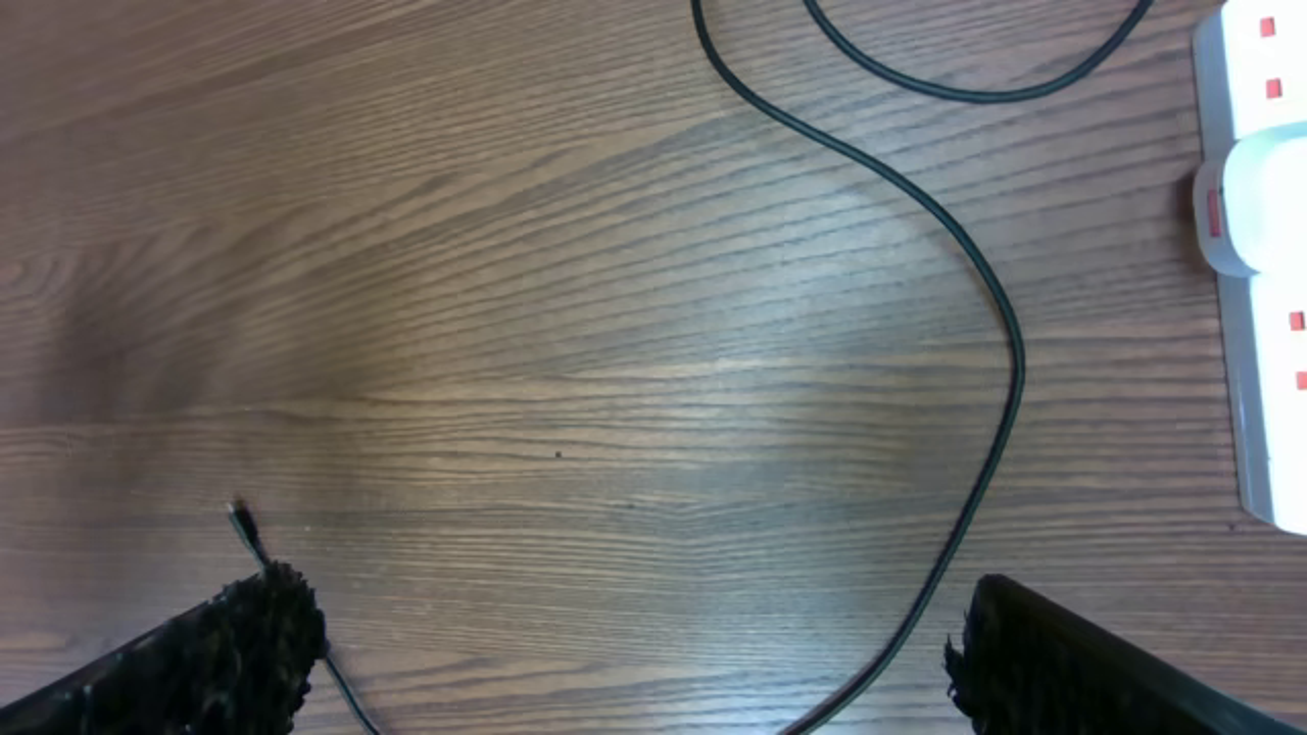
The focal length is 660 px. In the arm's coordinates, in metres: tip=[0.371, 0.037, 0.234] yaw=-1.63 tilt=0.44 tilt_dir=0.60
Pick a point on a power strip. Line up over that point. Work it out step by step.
Power strip: pixel (1250, 41)
Where the gripper would land: (786, 394)
Error right in the image ≈ 0.167 m
Error up in the image ≈ 0.141 m
Image right, in the arm's axes = (cos(yaw), sin(yaw)) = (cos(-1.63), sin(-1.63)) = (-0.059, -0.998)
Image up, in the arm's axes = (-sin(yaw), cos(yaw)) = (0.998, -0.059)
Move = error right × image right + error up × image up = 0.167 × (-0.059, -0.998) + 0.141 × (0.998, -0.059) = (0.131, -0.175) m
New position = tip + move = (0.371, 0.037) + (0.131, -0.175) = (0.502, -0.138) m
Length of the move = √(0.131² + (-0.175)²) = 0.219 m
Lined up before moving (within 0.02 m)? 0.219 ≥ 0.02, so no
